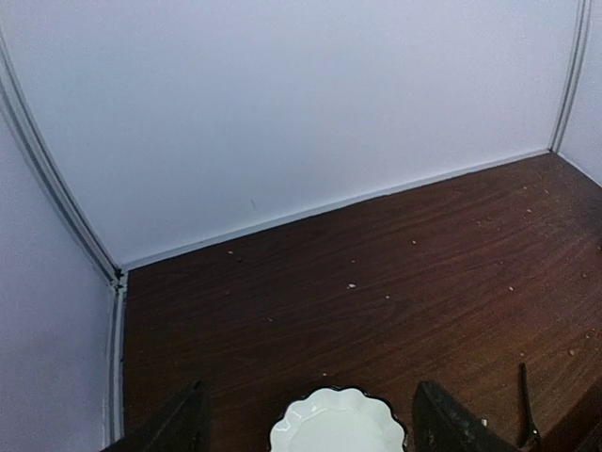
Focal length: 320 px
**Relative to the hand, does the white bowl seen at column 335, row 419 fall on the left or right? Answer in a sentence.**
Relative to the gripper, the white bowl seen at column 335, row 419 is on the right.

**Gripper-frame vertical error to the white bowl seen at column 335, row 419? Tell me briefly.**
Shift 0.222 metres down.

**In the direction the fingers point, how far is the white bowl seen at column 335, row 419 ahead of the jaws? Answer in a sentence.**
Projected onto the approach axis, the distance from the fingertips to the white bowl seen at column 335, row 419 comes to 0.134 metres.

